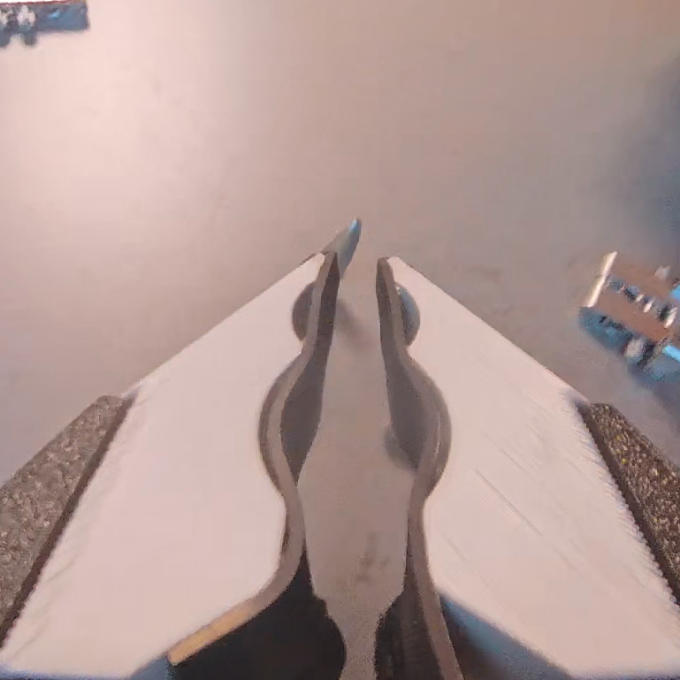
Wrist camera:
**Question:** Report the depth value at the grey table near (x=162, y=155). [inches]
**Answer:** 8.6 in.

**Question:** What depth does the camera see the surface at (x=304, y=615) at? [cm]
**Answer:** 16.2 cm.

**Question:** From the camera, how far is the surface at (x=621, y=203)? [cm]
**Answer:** 24.6 cm.

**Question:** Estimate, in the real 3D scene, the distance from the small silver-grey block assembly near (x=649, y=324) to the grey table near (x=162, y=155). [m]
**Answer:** 0.157 m.

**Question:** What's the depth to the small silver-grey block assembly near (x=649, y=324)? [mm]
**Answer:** 212 mm.

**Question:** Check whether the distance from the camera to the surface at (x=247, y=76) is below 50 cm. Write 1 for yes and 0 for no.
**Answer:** 1

